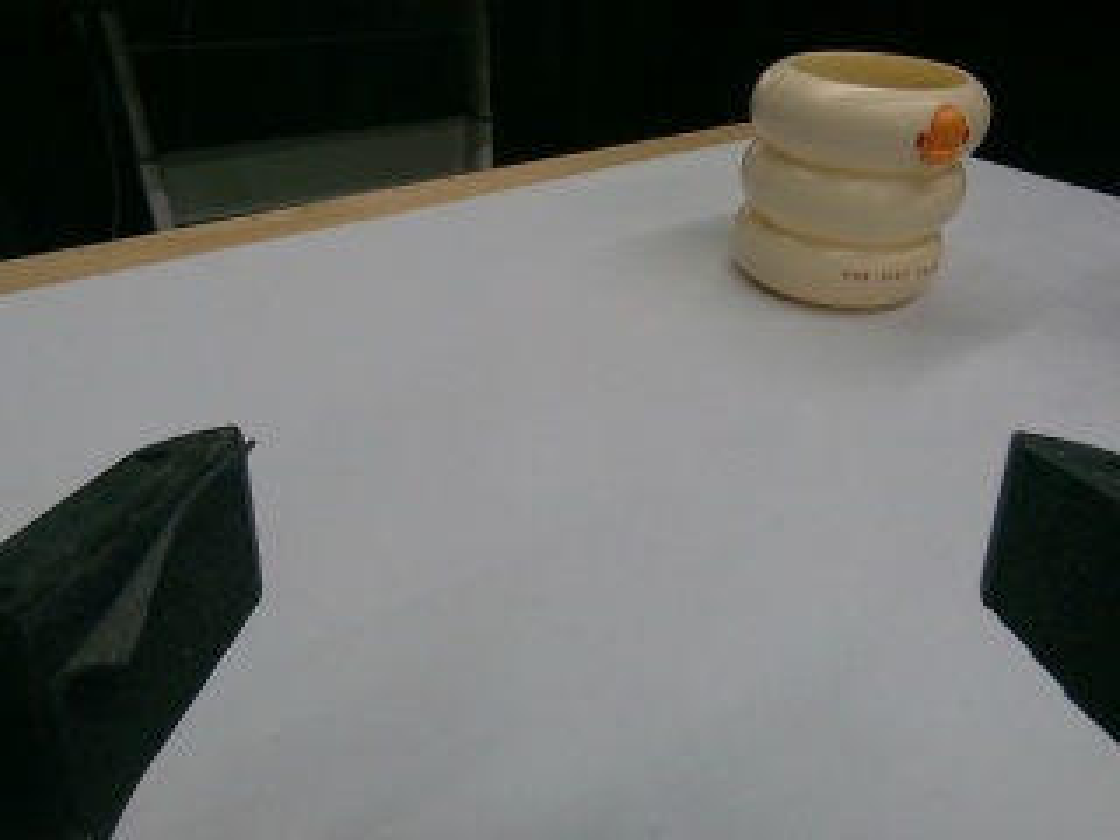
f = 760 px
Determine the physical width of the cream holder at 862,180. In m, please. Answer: I'd say 0.095 metres.
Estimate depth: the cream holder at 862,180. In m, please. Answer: Around 0.322 metres.
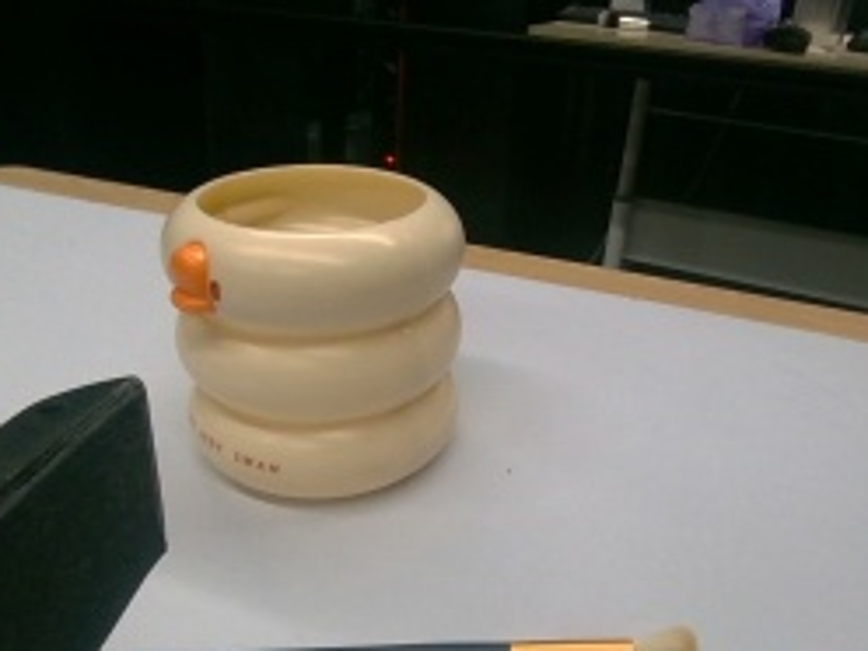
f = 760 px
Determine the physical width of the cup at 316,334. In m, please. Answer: I'd say 0.096 metres.
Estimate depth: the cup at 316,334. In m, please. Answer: Around 0.234 metres.
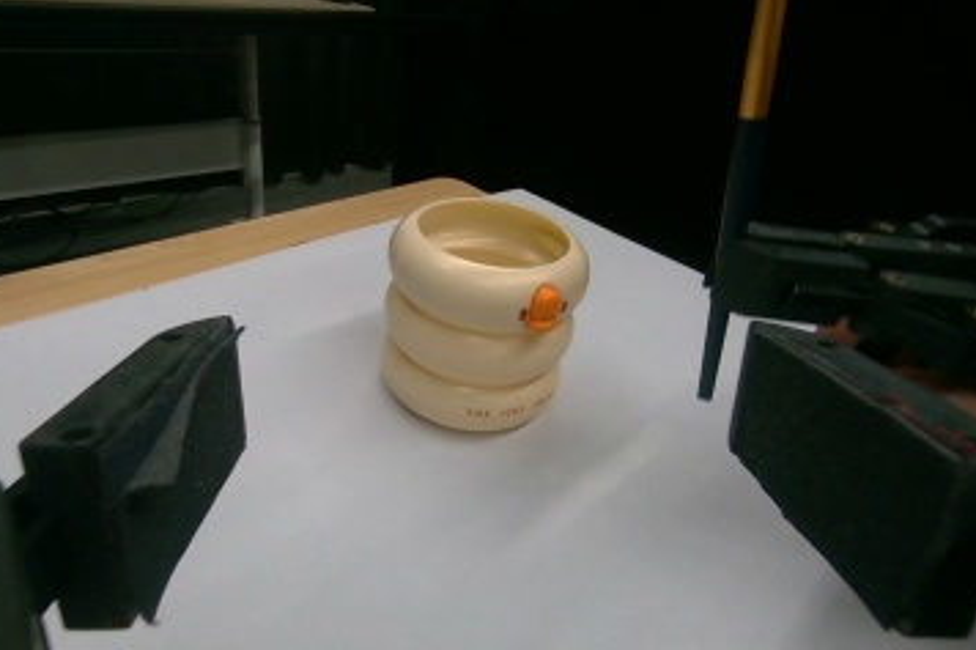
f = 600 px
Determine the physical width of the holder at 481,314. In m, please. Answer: I'd say 0.093 metres.
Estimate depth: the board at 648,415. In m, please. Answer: Around 0.349 metres.
